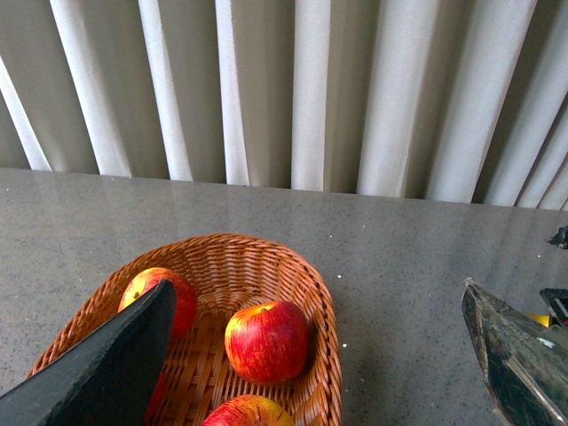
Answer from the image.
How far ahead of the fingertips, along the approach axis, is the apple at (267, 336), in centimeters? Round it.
12
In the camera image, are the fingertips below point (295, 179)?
Yes
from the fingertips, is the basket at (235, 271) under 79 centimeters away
Yes
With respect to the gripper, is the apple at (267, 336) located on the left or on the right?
left
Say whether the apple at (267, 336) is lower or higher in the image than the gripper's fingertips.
Lower
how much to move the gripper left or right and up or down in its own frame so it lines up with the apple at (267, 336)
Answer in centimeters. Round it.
2 left, then 15 down
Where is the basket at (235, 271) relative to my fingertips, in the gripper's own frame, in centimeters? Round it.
7 left, then 20 down, then 27 forward
